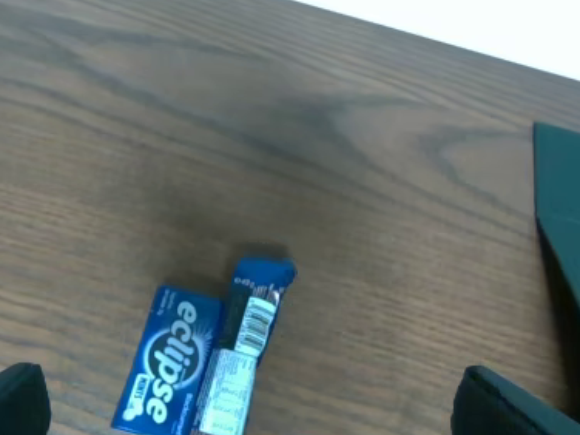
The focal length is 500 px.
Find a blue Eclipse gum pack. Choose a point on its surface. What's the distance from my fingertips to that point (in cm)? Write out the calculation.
Where the fingertips would meet: at (243, 392), depth: about 9.5 cm
Blue Eclipse gum pack: at (156, 406), depth: about 24.9 cm
Forward = object depth - fingertip depth = 24.9 - 9.5 = 15.4 cm
Right of the fingertips: about -4.5 cm
Down from the fingertips: about 6.2 cm
Distance = sqrt(forward^2 + right^2 + down^2) = sqrt(15.4^2 + (-4.5)^2 + 6.2^2) = 17.2 cm
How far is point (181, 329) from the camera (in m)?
0.266
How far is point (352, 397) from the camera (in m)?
0.285
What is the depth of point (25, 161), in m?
0.315
